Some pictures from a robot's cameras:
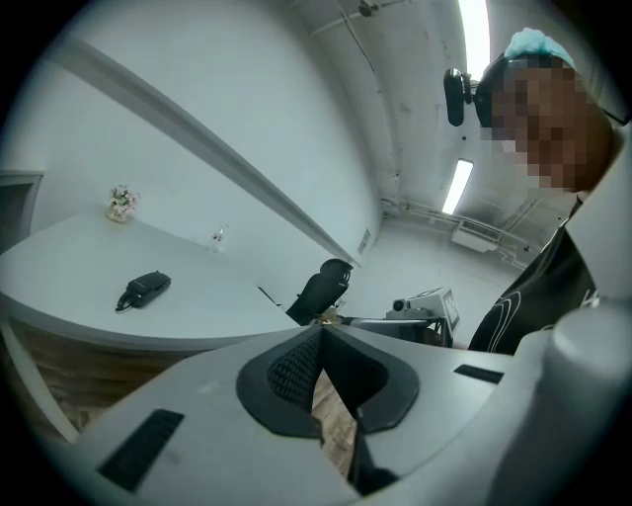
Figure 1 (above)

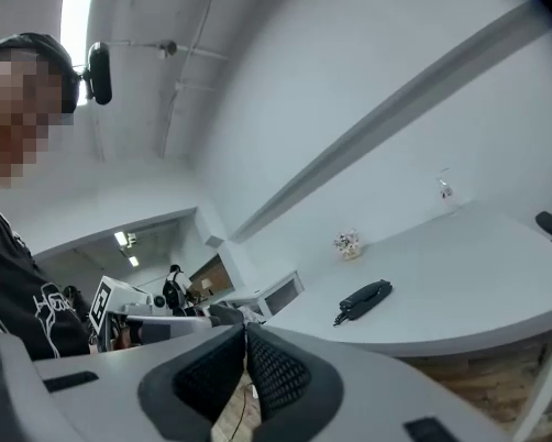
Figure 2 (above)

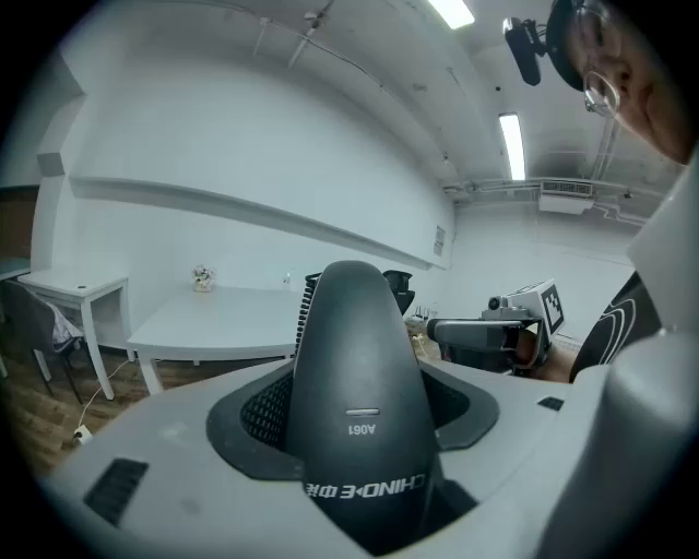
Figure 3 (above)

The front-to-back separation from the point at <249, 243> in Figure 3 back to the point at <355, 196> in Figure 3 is 0.41 meters.
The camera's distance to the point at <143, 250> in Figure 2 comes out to 4.25 meters.
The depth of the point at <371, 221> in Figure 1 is 3.24 meters.
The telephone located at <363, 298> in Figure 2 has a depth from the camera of 0.45 meters.
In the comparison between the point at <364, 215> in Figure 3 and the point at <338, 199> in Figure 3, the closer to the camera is the point at <338, 199> in Figure 3.
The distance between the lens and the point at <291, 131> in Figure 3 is 1.15 meters.
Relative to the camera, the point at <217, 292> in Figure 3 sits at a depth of 1.02 meters.
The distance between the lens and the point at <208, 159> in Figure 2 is 2.06 meters.
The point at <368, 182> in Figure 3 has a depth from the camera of 1.76 meters.
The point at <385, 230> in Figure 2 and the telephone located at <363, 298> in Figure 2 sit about 0.83 meters from each other.
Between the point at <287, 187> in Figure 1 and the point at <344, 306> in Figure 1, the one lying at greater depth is the point at <344, 306> in Figure 1.
